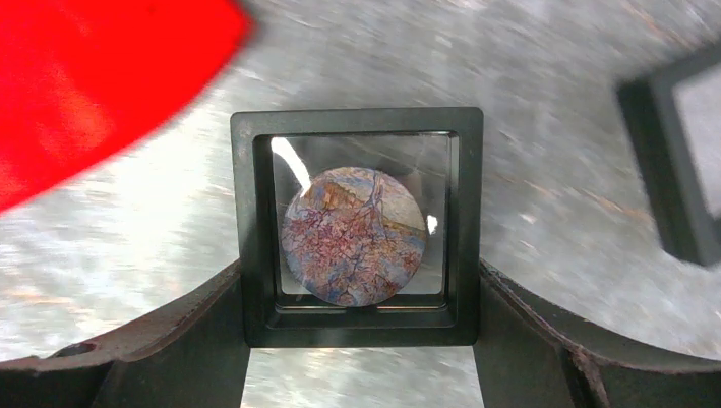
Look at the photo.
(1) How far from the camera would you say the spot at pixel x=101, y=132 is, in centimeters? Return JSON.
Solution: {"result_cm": 14.7}
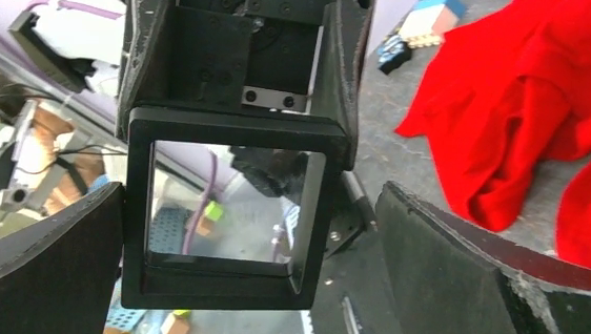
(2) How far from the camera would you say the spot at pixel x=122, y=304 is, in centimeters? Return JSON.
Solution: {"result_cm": 14.8}
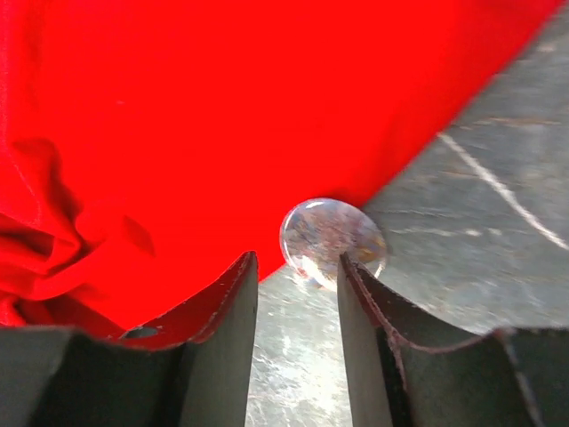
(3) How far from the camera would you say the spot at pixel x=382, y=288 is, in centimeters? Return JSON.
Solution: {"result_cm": 10.2}
